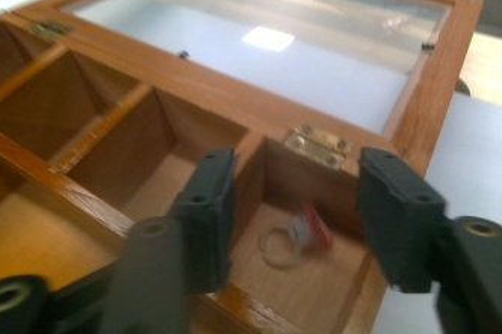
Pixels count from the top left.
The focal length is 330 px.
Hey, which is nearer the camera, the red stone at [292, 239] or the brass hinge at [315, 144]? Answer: I'd say the brass hinge.
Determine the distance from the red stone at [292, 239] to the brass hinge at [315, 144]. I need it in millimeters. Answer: That's roughly 52 millimeters.
